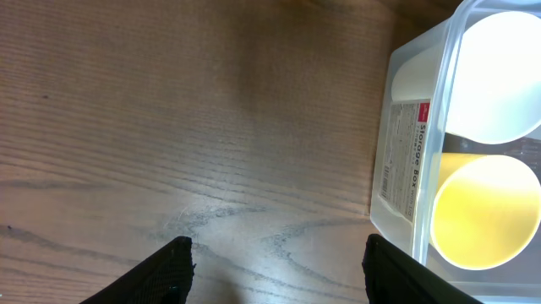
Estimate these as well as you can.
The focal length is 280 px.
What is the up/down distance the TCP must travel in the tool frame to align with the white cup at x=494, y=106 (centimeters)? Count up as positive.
2.1
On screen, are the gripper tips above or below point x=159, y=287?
above
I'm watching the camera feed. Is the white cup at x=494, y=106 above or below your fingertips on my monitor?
above
